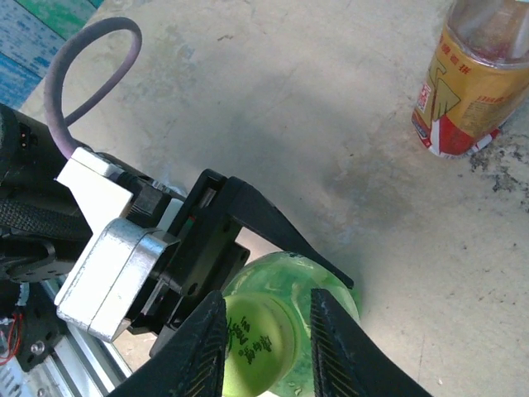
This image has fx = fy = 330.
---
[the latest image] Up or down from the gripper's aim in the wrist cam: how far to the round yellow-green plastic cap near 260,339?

Down 1.0 centimeters

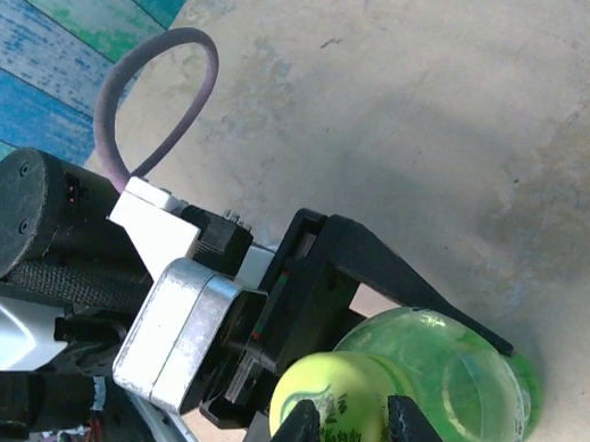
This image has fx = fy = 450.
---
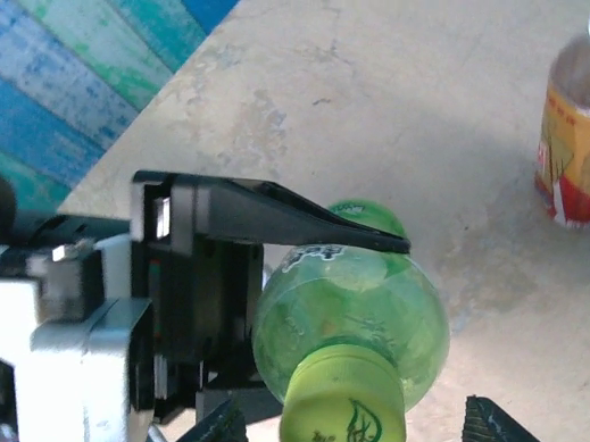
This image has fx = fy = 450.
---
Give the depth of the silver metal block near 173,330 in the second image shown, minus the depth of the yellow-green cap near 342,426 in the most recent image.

2.5 centimeters

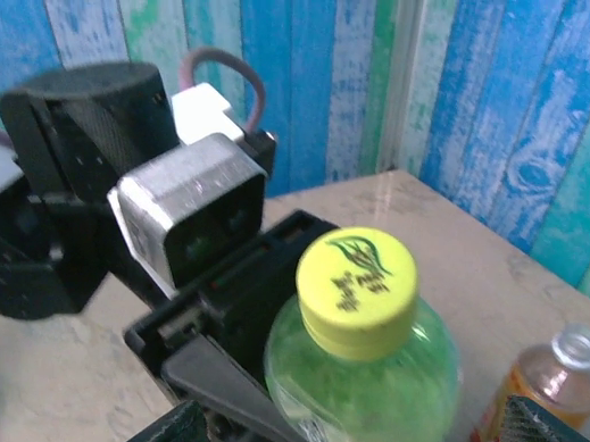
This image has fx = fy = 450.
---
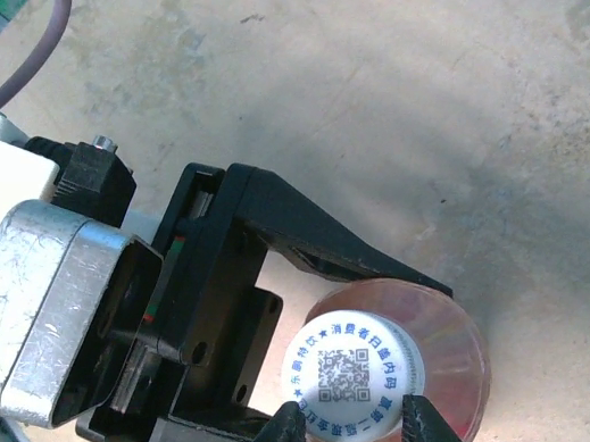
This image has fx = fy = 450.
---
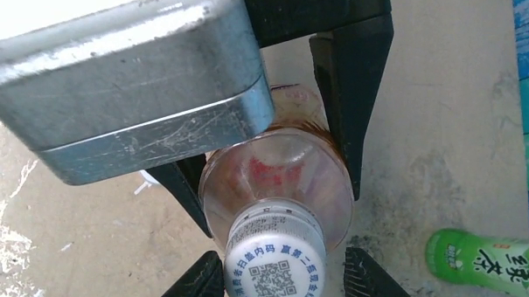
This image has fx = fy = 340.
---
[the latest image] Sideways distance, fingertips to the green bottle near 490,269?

Right 21.5 centimeters

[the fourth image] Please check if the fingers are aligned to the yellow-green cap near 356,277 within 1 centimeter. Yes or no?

No

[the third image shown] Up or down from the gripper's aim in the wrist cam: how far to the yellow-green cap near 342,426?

Down 0.4 centimeters

